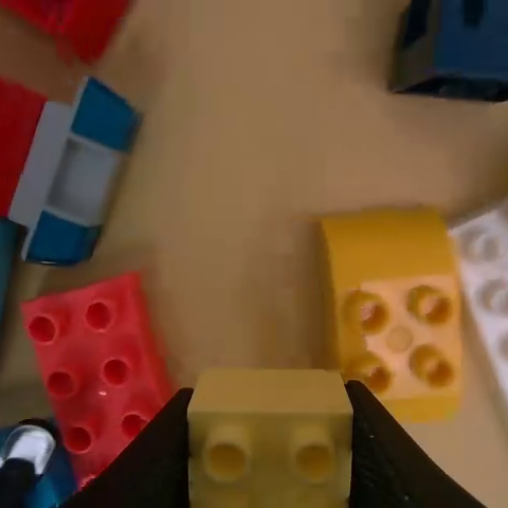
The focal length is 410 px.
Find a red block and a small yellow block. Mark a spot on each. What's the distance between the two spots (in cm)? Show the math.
Red block: pixel (101, 360), depth ≈ 11.6 cm
Small yellow block: pixel (394, 328), depth ≈ 10.8 cm
Offset across the image ≈ 8.1 cm
Depth offset = 11.6 - 10.8 = 0.8 cm
Straight-line distance = √(offset across the image² + depth offset²) = √(8.1² + 0.8²) = 8.1 cm
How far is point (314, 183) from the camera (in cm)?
12.1
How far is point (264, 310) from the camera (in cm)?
12.7
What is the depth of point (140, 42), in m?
0.116
